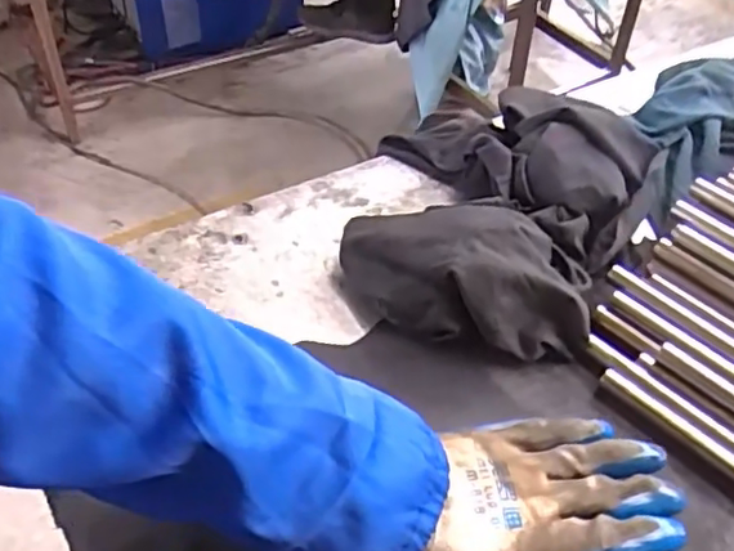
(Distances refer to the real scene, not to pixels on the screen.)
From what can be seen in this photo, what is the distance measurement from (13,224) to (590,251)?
0.396 m

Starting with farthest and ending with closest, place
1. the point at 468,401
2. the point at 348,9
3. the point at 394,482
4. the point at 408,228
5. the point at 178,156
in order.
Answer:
the point at 348,9 → the point at 178,156 → the point at 408,228 → the point at 468,401 → the point at 394,482

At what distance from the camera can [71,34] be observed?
200.1cm

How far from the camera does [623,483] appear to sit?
39.9 centimetres

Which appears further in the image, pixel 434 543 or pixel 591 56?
pixel 591 56

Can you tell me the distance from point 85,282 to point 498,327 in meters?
0.267

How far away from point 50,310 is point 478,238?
0.293 metres

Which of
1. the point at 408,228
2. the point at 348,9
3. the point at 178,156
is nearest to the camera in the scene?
the point at 408,228

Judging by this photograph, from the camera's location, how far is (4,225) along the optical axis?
28.7 cm

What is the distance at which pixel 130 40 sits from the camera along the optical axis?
2.008 metres

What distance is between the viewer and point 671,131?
657 millimetres

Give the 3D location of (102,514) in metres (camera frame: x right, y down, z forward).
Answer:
(-0.140, 0.127, 0.399)

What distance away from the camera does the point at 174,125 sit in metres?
1.831

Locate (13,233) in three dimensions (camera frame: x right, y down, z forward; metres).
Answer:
(-0.135, -0.016, 0.288)

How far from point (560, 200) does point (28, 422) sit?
1.329 feet

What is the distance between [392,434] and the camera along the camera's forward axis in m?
0.350

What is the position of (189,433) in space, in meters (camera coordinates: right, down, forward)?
(-0.070, 0.063, 0.298)

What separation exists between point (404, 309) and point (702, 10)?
2.294 metres

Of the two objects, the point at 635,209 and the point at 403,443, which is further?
the point at 635,209

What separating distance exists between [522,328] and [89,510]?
0.276m

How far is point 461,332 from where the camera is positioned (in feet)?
1.587

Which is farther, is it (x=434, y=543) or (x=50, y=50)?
(x=50, y=50)

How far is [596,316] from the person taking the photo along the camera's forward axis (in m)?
0.509
